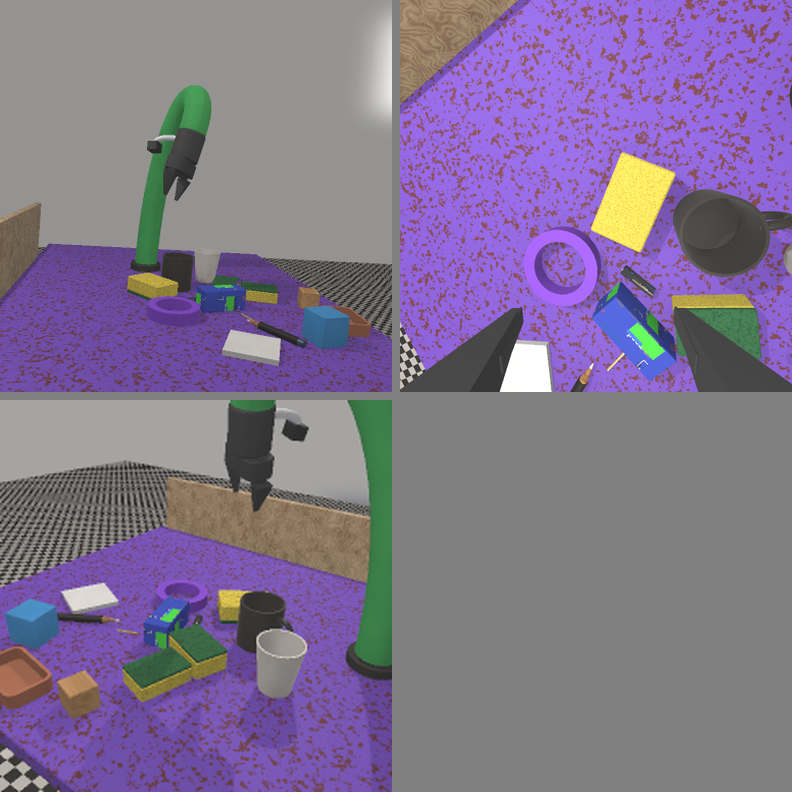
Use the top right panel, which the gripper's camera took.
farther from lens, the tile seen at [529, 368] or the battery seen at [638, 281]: tile
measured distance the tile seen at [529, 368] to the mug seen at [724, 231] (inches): 14
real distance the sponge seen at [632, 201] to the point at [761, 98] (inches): 8
